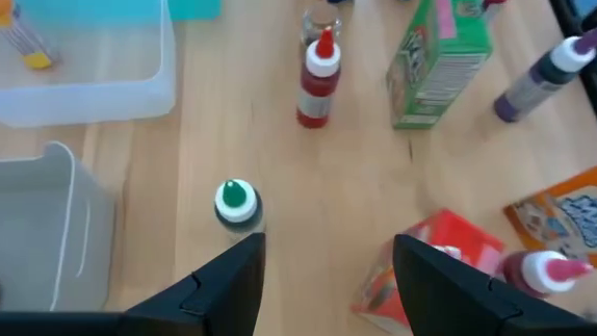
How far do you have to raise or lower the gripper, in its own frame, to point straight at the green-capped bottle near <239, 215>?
38 millimeters down
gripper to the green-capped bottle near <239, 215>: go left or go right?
left
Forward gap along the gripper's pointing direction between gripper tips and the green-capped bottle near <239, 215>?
110 millimeters
